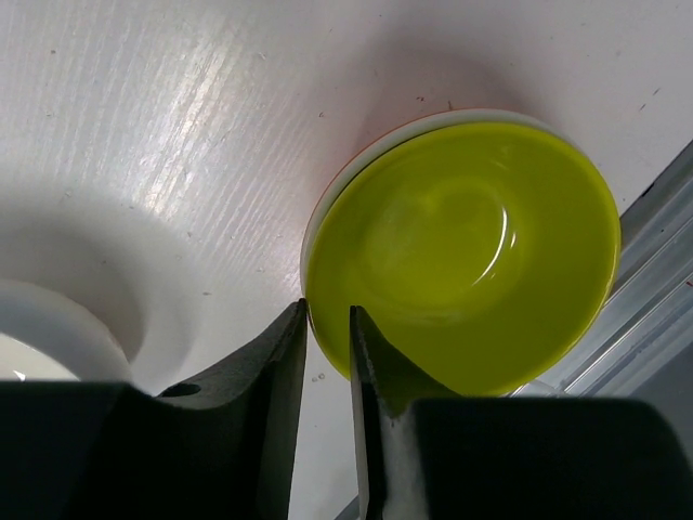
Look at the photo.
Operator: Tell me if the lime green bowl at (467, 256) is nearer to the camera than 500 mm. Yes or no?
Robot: Yes.
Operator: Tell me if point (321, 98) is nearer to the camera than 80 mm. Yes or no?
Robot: No.
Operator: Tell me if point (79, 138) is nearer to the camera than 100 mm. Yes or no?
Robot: No.
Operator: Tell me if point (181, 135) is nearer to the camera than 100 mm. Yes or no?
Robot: No.
